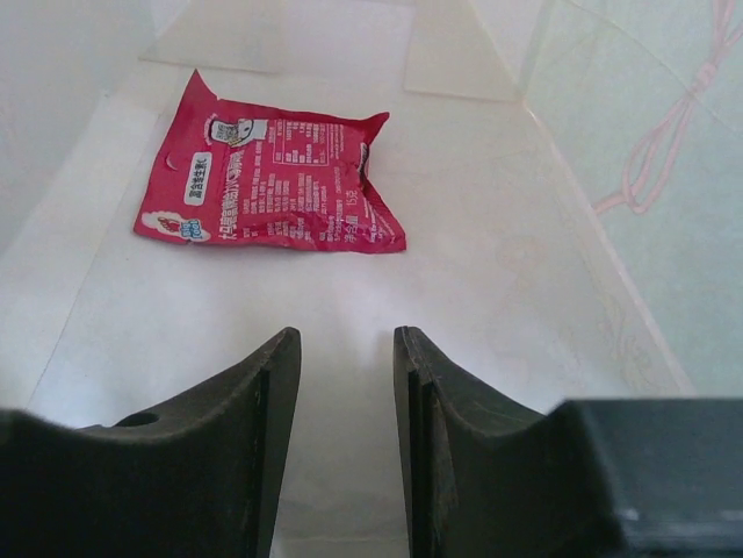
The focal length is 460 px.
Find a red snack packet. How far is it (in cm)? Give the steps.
Position in the image: (246, 173)
Endpoints: (160, 152), (381, 199)
Span in the image = sqrt((381 - 160)^2 + (199 - 152)^2) = 226 px
Actual span ≈ 11.1 cm
Depth = focal length * actual span / span in the image = 460 * 11.1 / 226 = 22.6 cm
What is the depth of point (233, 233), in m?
0.195
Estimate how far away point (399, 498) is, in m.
0.140
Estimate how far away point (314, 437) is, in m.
0.147
